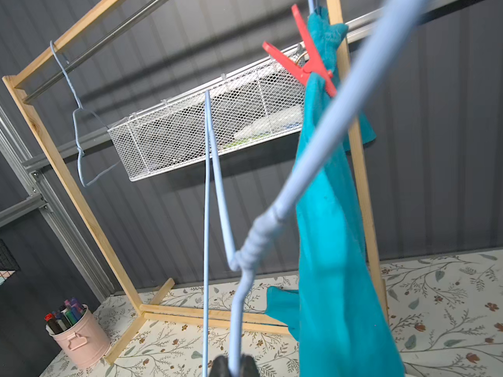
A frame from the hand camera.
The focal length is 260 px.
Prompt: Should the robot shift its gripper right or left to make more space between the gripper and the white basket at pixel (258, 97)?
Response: left

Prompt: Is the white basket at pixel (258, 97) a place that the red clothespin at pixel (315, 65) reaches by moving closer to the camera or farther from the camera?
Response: farther

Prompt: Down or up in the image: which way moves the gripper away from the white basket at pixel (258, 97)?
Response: down

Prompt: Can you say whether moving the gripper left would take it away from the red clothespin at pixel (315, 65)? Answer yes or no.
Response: yes

